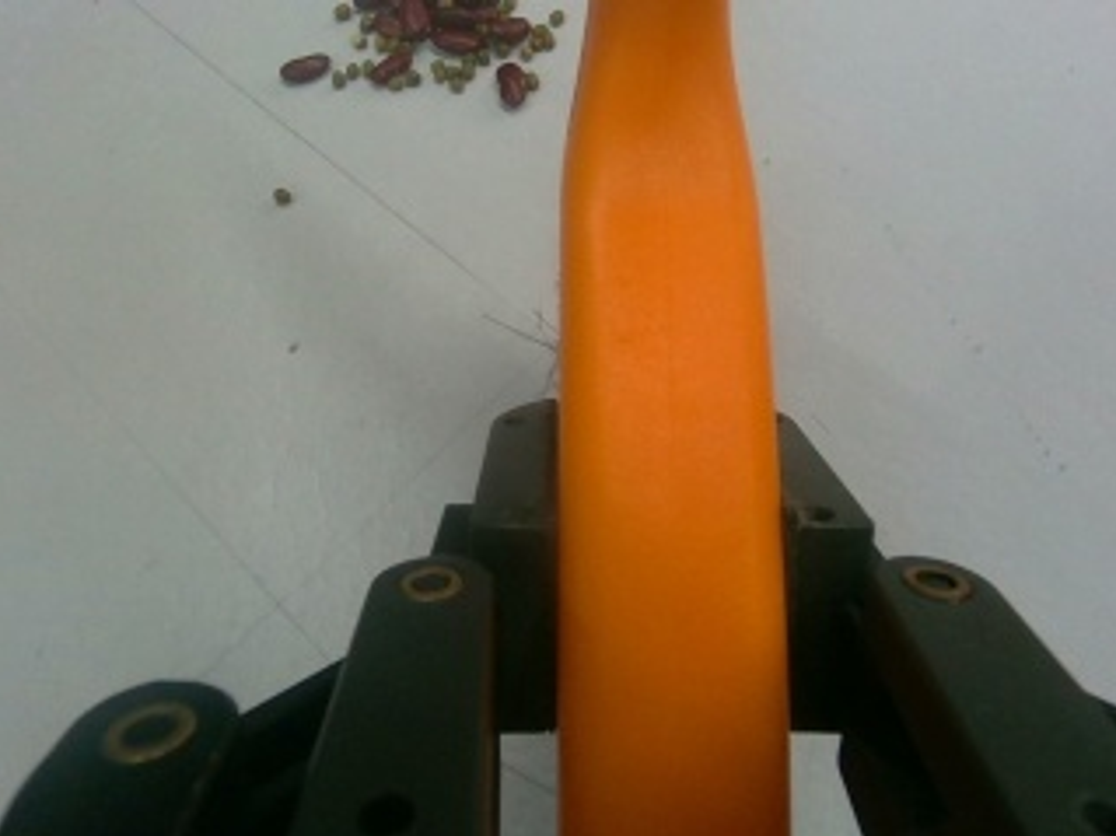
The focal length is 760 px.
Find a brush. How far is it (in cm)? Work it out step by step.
Location: (669, 351)
Edges: (558, 419), (774, 419)
Span in the image = 774 - 558 = 216 px
Real span: about 2.2 cm
Depth = focal length * real span / span in the image = 760 * 2.2 / 216 = 7.7 cm
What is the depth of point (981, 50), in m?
0.23
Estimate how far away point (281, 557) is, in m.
0.18
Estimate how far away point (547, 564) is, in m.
0.08
